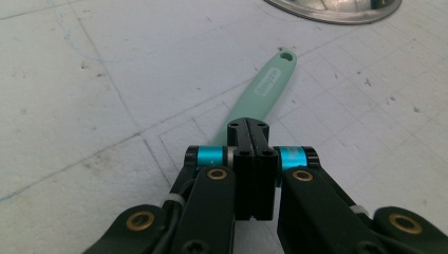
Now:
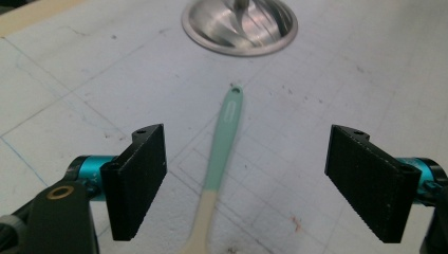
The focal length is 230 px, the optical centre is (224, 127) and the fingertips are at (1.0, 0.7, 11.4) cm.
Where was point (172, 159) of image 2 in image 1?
[156, 123]
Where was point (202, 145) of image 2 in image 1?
[207, 117]
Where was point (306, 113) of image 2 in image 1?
[388, 121]
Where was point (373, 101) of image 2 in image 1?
out of view
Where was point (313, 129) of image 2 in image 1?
[395, 148]
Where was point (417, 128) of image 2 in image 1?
out of view
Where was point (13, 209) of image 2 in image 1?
out of view
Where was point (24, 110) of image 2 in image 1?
[2, 8]
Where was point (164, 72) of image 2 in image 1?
[193, 11]
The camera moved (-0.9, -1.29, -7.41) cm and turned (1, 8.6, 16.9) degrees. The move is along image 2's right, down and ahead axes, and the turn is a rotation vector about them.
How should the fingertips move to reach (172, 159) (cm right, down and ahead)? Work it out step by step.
Same point in image 1: (156, 123)
Lens distortion: small
Corrected for the turn = (156, 123) rotated by (-1, -8.6, -16.9) degrees = (119, 153)
Parallax in x = 119 - 172 = -53 px
Pixels from centre = 119 - 224 = -105 px
Depth = (focal length · move right - pixels from centre · move ahead) / parallax = (230 · (-0.9) - (-105) · (-7.41)) / (-53) = (-207 - 778.05) / (-53) = -985.05 / (-53) = 18.6 cm
Right of the camera = (x - centre x) · depth / focal length = (172 - 224) · 18.6 / 230 = -4.2 cm
Down from the camera = (y - centre y) · depth / focal length = (159 - 127) · 18.6 / 230 = 2.6 cm
From the fingertips = (right, down, depth) - fingertips = (-4.2, 2.6, 18.6) - (1.0, 0.7, 11.4) = (-5.2, 1.9, 7.2) cm
Would the fingertips close on that exact spot? no
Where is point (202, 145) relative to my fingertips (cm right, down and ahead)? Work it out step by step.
Same point in image 1: (207, 117)
Lens distortion: small
Corrected for the turn = (207, 117) rotated by (-1, -8.6, -16.9) degrees = (170, 131)
Parallax in x = 170 - 202 = -32 px
Pixels from centre = 170 - 224 = -54 px
Depth = (focal length · move right - pixels from centre · move ahead) / parallax = (230 · (-0.9) - (-54) · (-7.41)) / (-32) = (-207 - 400.14) / (-32) = -607.14 / (-32) = 19.0 cm
Right of the camera = (x - centre x) · depth / focal length = (202 - 224) · 19.0 / 230 = -1.8 cm
Down from the camera = (y - centre y) · depth / focal length = (145 - 127) · 19.0 / 230 = 1.5 cm
From the fingertips = (right, down, depth) - fingertips = (-1.8, 1.5, 19.0) - (1.0, 0.7, 11.4) = (-2.8, 0.8, 7.6) cm
Would the fingertips close on that exact spot? no
